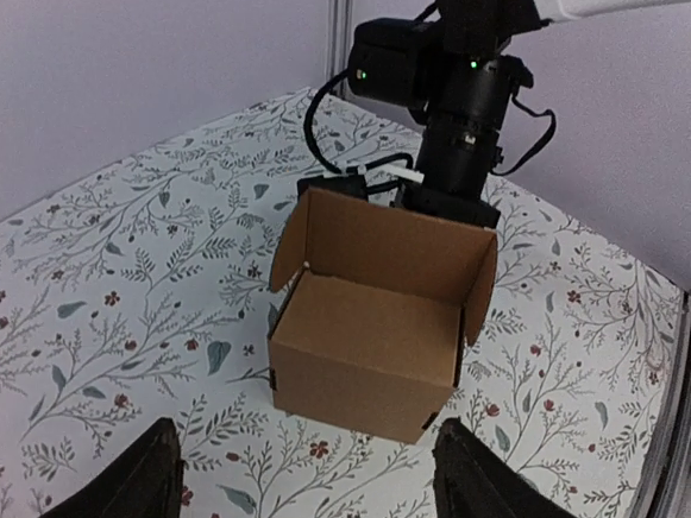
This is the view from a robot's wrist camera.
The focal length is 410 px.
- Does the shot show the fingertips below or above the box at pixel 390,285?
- below
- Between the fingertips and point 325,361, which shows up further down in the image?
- the fingertips
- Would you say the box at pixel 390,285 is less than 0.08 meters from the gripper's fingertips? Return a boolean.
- false
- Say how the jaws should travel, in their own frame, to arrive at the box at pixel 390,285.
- 0.051 meters to the right / 0.046 meters down / 0.149 meters forward
